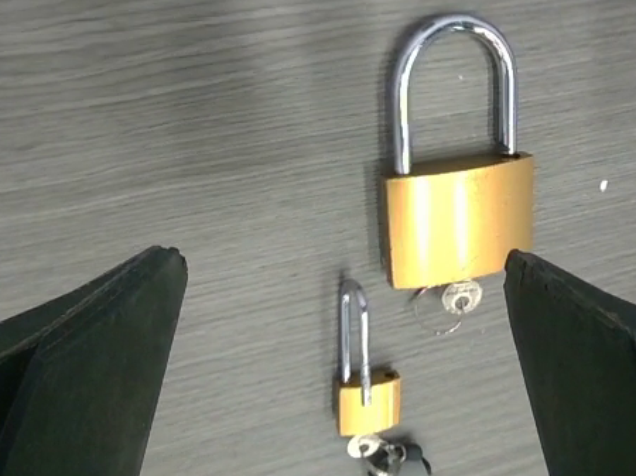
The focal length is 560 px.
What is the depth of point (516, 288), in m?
0.140
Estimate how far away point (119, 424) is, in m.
0.109
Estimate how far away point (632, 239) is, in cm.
28.2
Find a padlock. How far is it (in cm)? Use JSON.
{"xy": [457, 212], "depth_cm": 22.7}
